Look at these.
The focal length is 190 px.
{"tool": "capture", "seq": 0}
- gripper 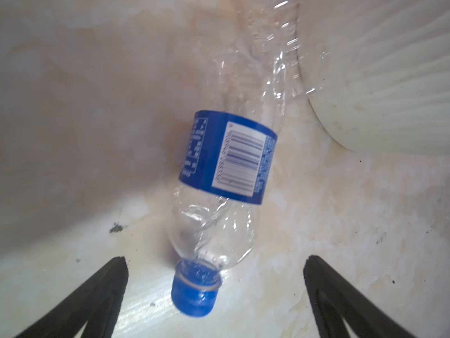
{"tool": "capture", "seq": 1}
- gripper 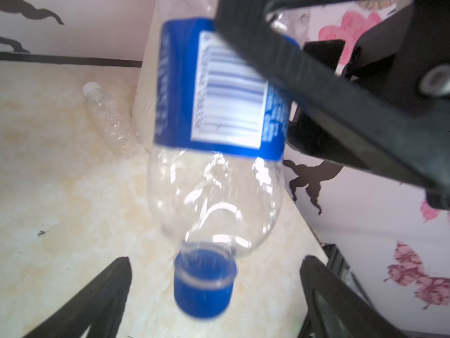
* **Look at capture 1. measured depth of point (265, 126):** 6.5 centimetres
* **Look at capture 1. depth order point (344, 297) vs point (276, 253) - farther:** Point (276, 253)
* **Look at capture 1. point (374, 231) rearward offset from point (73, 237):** 31.3 centimetres
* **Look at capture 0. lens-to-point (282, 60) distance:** 18.4 centimetres
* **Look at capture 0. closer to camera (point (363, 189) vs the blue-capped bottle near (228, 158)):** The blue-capped bottle near (228, 158)
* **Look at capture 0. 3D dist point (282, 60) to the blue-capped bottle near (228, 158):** 13.5 centimetres
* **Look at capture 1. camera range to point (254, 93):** 6.2 centimetres
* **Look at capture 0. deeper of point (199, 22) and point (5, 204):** Point (199, 22)
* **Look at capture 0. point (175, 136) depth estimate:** 14.0 centimetres
